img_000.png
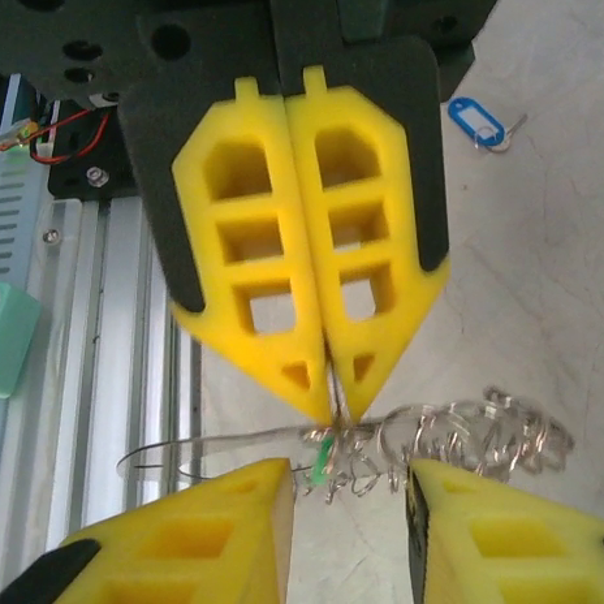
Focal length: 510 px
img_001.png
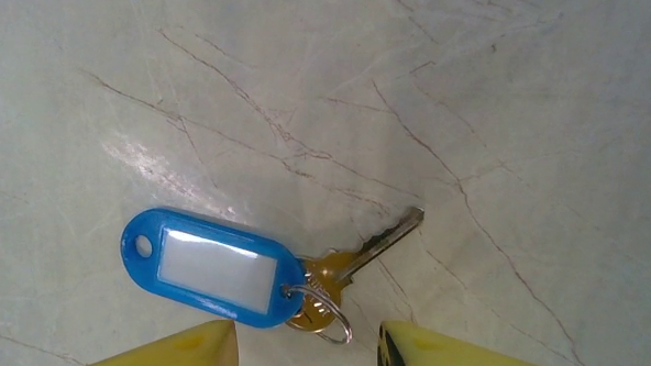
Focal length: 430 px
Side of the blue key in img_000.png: right.
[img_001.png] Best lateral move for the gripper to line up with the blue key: left.
